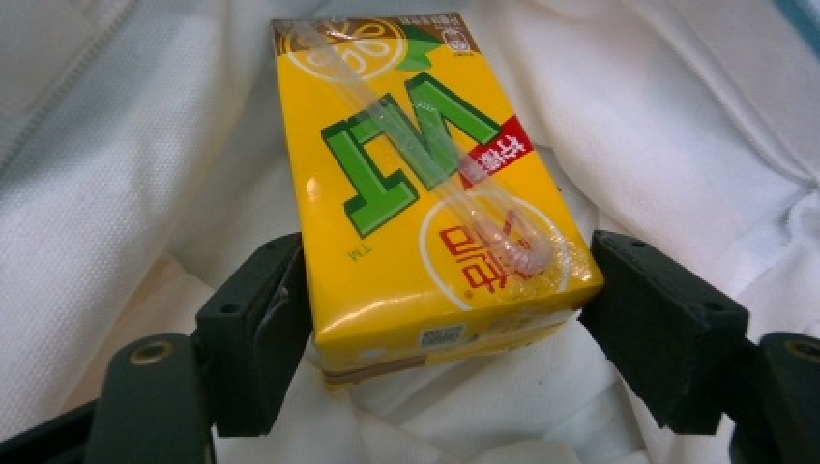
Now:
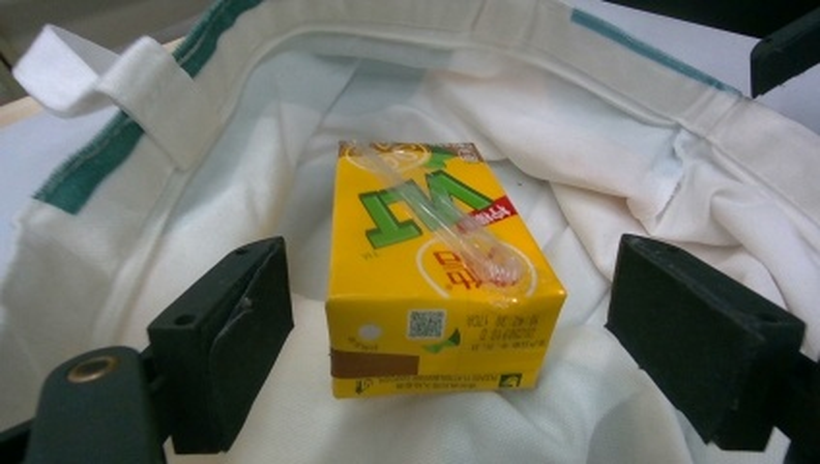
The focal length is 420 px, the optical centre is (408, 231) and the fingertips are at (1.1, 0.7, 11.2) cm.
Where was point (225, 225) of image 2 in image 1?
[90, 215]
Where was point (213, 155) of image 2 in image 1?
[86, 81]
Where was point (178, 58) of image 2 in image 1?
out of view
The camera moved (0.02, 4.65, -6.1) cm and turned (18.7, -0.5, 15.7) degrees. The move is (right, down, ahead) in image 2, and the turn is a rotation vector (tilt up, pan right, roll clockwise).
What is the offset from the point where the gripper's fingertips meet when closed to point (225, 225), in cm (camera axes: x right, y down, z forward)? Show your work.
Match in image 1: (90, 215)
Lens distortion: small
Without the rotation = (90, 215) rotated by (-18.7, 0.5, -15.7) degrees = (99, 449)
Disparity in y = 449 − 225 = 224 px
Pixels from centre = 449 − 231 = 218 px
Depth = (focal length × move down − pixels from centre × move ahead) ÷ disparity = (420 × 4.65 − 218 × (-6.1)) ÷ 224 = (1953 − (-1329.8)) ÷ 224 = 3282.8 ÷ 224 = 14.7 cm
Right of the camera = (x − centre x) × depth ÷ focal length = (225 − 408) × 14.7 ÷ 420 = -6.4 cm
Down from the camera = (y − centre y) × depth ÷ focal length = (225 − 231) × 14.7 ÷ 420 = -0.2 cm
Offset = (right, down, depth) − fingertips = (-6.4, -0.2, 14.7) − (1.1, 0.7, 11.2) = (-7.5, -0.9, 3.5) cm
Would closing now pinch that exact spot? no
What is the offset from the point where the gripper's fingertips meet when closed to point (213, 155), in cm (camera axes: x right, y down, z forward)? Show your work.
Match in image 1: (86, 81)
Lens distortion: small
Without the rotation = (86, 81) rotated by (-18.7, 0.5, -15.7) degrees = (91, 310)
Disparity in y = 310 − 155 = 155 px
Pixels from centre = 310 − 231 = 79 px
Depth = (focal length × move down − pixels from centre × move ahead) ÷ disparity = (420 × 4.65 − 79 × (-6.1)) ÷ 155 = (1953 − (-481.9)) ÷ 155 = 2434.9 ÷ 155 = 15.7 cm
Right of the camera = (x − centre x) × depth ÷ focal length = (213 − 408) × 15.7 ÷ 420 = -7.3 cm
Down from the camera = (y − centre y) × depth ÷ focal length = (155 − 231) × 15.7 ÷ 420 = -2.8 cm
Offset = (right, down, depth) − fingertips = (-7.3, -2.8, 15.7) − (1.1, 0.7, 11.2) = (-8.4, -3.5, 4.5) cm
Would closing now pinch that exact spot? no
